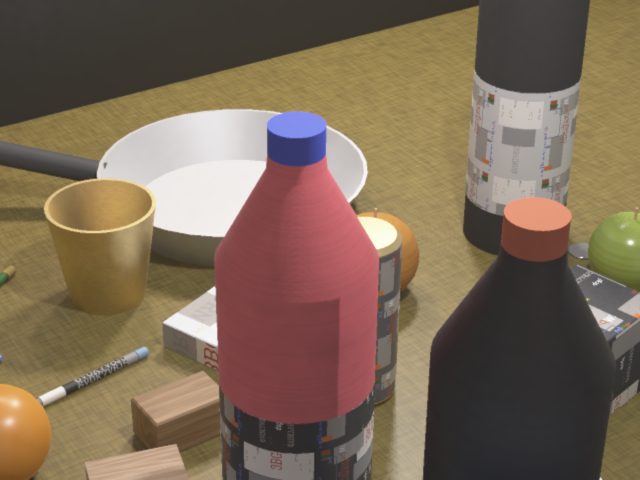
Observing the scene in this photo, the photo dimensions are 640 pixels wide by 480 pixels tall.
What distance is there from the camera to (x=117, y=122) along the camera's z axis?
138.5cm

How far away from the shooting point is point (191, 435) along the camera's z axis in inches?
37.04

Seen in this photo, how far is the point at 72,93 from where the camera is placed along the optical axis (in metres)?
1.403

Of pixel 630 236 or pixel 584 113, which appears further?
pixel 584 113

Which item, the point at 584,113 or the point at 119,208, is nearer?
the point at 119,208

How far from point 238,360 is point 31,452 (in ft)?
0.757

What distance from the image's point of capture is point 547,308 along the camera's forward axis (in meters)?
0.607

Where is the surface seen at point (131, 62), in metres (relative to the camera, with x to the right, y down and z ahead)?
(-0.198, -0.187, 1.426)

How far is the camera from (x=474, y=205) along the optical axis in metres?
1.165

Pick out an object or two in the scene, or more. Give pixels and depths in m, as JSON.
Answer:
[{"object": "bottle", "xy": [296, 320], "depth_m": 0.690}, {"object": "block", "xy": [178, 413], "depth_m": 0.928}]

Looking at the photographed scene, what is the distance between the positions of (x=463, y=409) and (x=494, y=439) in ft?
0.064

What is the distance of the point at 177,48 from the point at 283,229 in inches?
31.68

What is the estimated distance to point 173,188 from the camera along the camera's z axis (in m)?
1.258

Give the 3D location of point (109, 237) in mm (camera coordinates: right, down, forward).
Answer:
(-161, -2, 1036)

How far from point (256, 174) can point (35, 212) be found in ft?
0.685

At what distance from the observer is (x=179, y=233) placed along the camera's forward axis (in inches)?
43.77

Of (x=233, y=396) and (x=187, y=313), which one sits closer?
(x=233, y=396)

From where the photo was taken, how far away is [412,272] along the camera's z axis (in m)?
1.087
